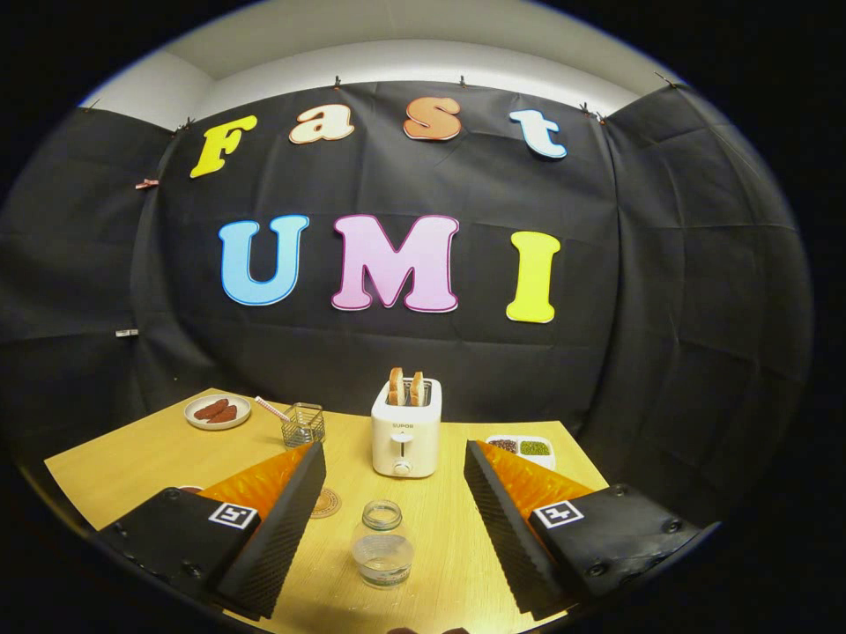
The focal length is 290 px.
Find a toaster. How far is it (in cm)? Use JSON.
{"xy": [404, 425], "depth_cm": 43.9}
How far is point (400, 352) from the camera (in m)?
0.780
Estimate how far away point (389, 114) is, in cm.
70.3
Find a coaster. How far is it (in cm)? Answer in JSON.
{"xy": [326, 507], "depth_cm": 36.1}
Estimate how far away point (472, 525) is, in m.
0.330
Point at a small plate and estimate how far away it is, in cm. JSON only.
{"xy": [204, 401], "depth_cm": 68.5}
